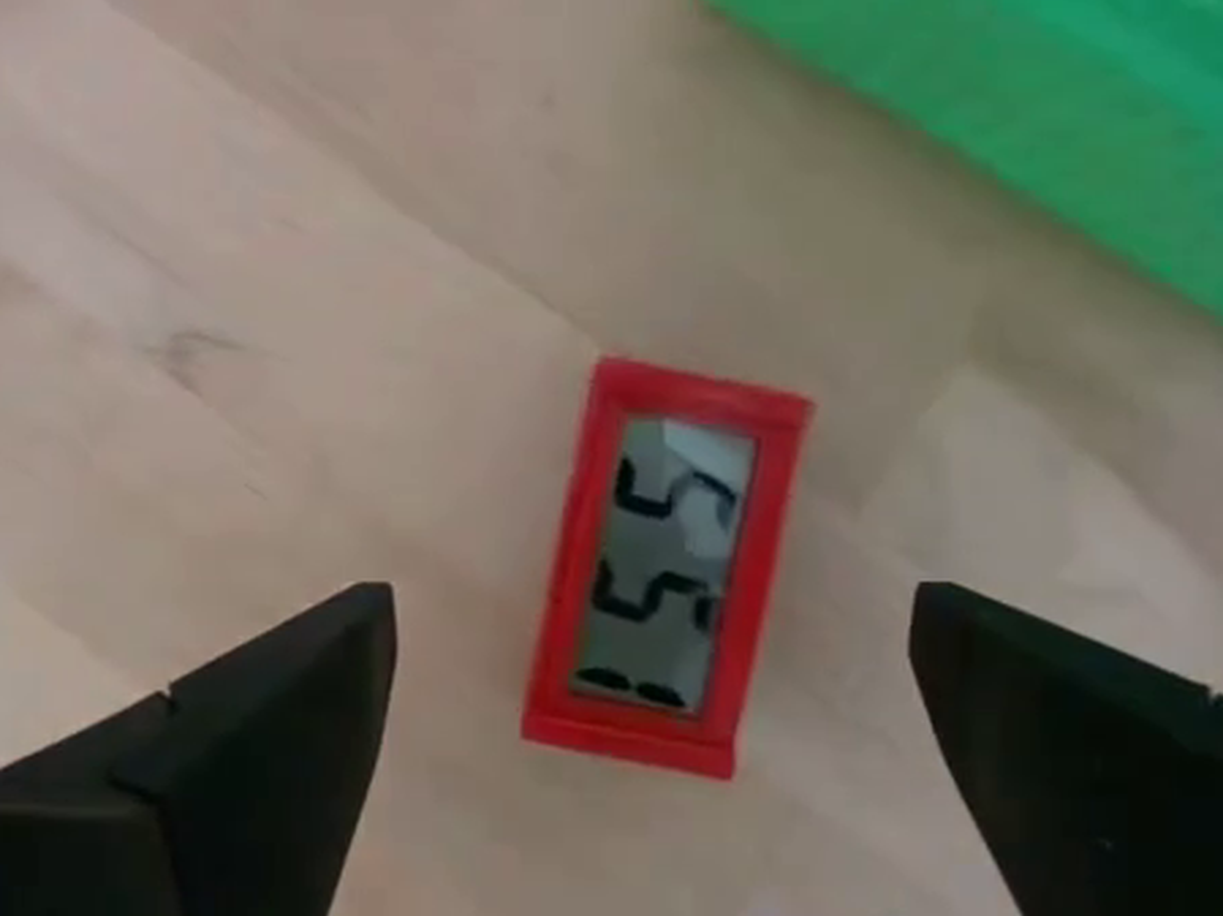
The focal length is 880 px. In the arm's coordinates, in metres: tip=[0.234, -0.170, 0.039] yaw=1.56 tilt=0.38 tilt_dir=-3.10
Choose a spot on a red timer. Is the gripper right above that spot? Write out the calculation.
Red timer: pixel (686, 452)
Going straight down, the gripper lands at: (637, 584)
Gap right in the picture ≈ 0.008 m
Gap up in the picture ≈ 0.021 m
Picture right, in the arm's axes = (cos(yaw), sin(yaw)) = (cos(1.56), sin(1.56)) = (0.011, 1.000)
Picture up, in the arm's axes = (-sin(yaw), cos(yaw)) = (-1.000, 0.011)
Move = gap right · picture right + gap up · picture up = 0.008 · (0.011, 1.000) + 0.021 · (-1.000, 0.011) = (-0.021, 0.008) m
Goal = tip + move = (0.234, -0.170) + (-0.021, 0.008) = (0.213, -0.162) m
Distance to move = √((-0.021)² + 0.008²) = 0.022 m
Lined up (within 0.02 m)? 0.022 ≥ 0.02, so no
